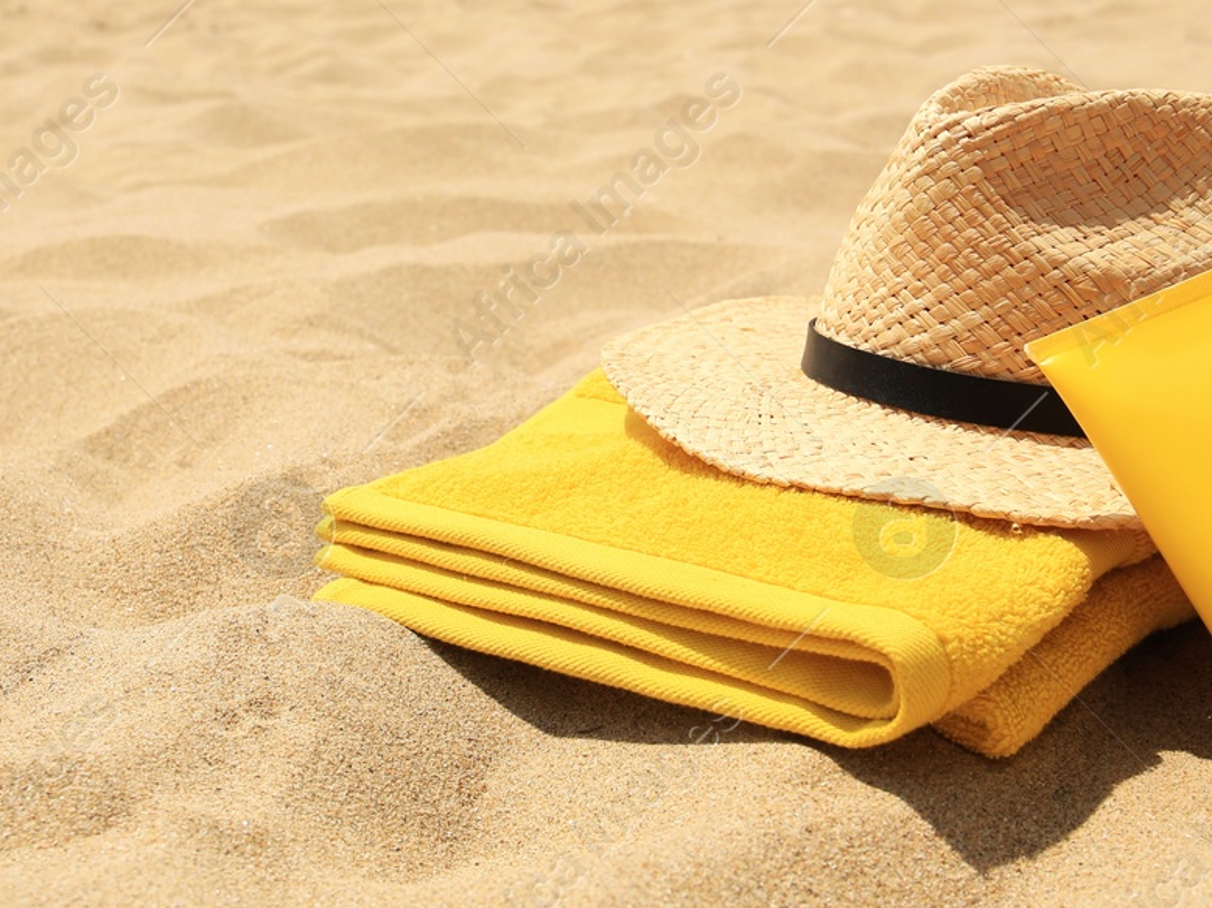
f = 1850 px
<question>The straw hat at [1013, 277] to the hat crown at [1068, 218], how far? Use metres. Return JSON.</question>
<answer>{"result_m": 0.033}</answer>
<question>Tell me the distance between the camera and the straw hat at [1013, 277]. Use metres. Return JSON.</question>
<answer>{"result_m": 0.648}</answer>
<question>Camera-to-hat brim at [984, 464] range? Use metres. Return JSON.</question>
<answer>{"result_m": 0.633}</answer>
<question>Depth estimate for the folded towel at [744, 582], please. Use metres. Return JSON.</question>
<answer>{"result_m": 0.586}</answer>
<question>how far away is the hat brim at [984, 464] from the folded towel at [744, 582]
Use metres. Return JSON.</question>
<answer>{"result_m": 0.102}</answer>
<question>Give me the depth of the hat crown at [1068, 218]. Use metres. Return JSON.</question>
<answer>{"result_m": 0.660}</answer>
